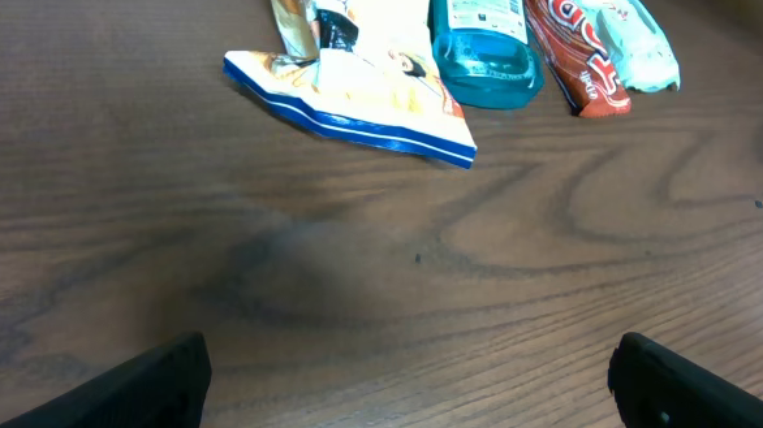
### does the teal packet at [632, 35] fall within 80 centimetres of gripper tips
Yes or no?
yes

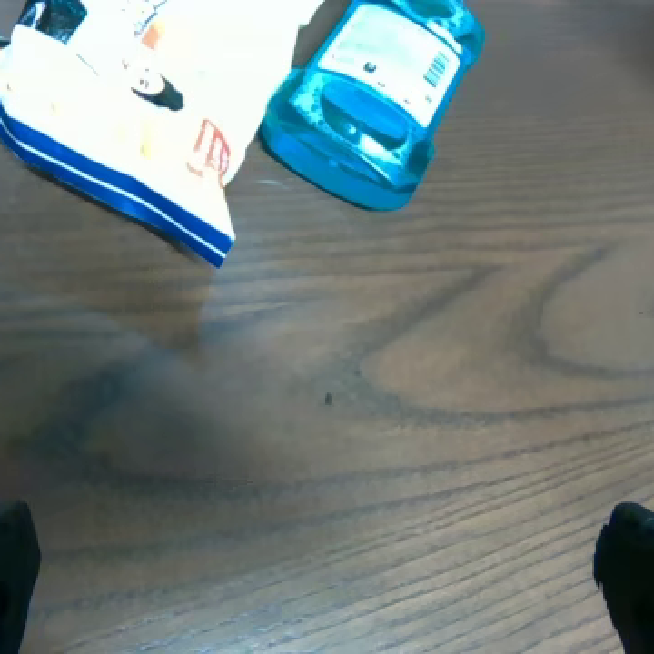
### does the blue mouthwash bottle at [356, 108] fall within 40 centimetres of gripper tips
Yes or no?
yes

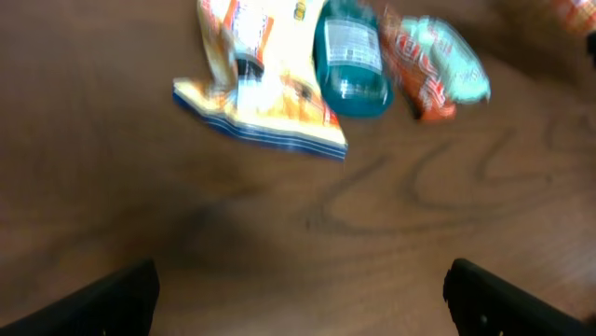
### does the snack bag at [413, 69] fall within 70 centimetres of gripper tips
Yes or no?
yes

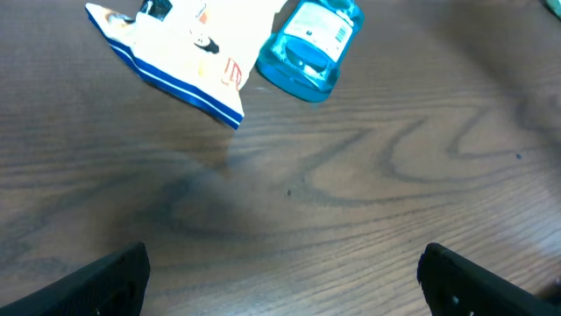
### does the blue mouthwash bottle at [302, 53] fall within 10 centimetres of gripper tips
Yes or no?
no

